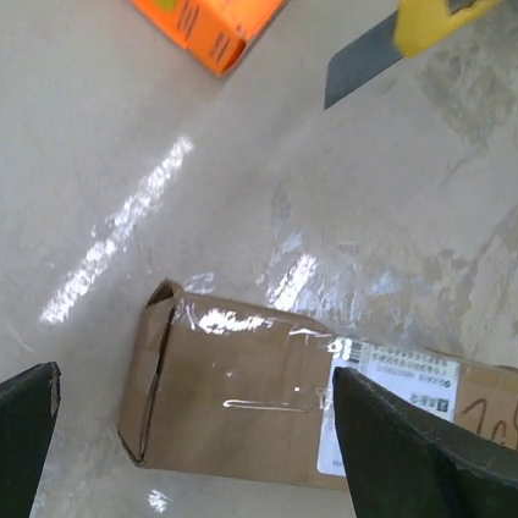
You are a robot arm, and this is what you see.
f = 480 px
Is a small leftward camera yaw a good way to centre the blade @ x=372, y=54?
No
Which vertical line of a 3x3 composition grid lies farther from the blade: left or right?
Left
